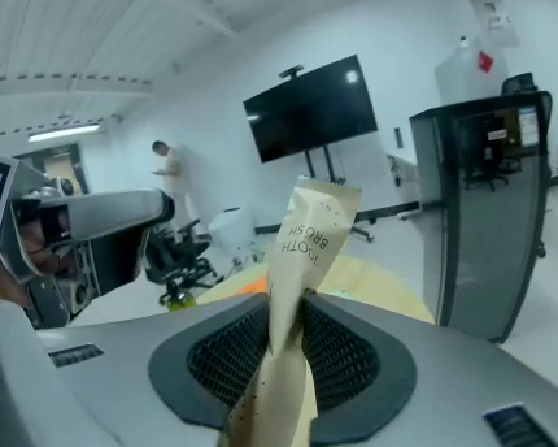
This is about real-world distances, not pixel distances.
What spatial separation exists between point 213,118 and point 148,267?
324.6 cm

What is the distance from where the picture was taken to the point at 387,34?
2147 millimetres

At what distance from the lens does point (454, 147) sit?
2.031ft

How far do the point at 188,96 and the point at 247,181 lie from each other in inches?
99.19

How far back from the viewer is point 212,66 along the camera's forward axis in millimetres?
3316

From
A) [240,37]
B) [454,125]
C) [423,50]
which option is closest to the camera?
[454,125]

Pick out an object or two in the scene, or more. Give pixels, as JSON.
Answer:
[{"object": "toothbrush packet", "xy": [314, 237]}]

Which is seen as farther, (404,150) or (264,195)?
(264,195)

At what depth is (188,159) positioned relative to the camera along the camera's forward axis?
14.280 feet

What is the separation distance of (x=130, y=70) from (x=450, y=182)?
5992 mm

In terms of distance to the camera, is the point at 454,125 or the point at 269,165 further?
the point at 269,165

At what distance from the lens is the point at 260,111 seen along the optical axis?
2.851 m

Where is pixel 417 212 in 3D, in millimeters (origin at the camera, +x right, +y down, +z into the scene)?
(2577, -148, 3205)

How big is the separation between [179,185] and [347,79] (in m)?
4.183

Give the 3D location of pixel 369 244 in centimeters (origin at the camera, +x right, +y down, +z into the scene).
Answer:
(141.0, 35.8, 292.0)

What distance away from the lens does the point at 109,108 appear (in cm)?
412.7

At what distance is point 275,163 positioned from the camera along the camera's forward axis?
3.702 m

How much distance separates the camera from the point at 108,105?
397.4 centimetres
